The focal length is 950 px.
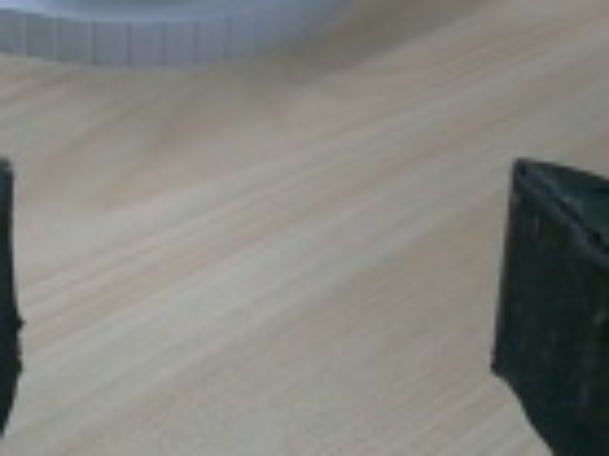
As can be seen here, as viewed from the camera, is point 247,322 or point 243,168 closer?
point 247,322

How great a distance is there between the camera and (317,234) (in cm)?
23.1

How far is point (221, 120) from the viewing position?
0.26 meters

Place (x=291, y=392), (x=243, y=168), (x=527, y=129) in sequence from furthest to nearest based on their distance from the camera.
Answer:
(x=527, y=129)
(x=243, y=168)
(x=291, y=392)

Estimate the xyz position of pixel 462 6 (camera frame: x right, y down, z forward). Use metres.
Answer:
(0.051, -0.074, 0.319)

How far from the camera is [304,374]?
200 millimetres

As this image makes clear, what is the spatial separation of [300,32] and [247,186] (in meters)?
0.07

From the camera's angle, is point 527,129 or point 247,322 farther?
point 527,129

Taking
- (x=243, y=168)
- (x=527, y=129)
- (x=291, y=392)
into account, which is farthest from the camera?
(x=527, y=129)

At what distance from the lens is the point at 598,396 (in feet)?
0.30

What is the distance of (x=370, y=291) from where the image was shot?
0.22 m

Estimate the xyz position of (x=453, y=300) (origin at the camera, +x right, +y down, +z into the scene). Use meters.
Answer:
(0.032, 0.016, 0.220)

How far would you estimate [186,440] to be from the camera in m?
0.18

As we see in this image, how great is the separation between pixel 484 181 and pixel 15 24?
138 mm

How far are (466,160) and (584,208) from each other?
0.16 meters

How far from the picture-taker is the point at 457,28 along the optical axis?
12.13 inches

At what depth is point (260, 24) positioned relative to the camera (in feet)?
0.92

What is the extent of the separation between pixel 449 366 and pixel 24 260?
0.315 feet

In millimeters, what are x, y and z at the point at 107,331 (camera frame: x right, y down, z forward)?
(-42, 22, 201)

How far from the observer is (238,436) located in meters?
0.19

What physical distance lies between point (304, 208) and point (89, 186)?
0.05 m
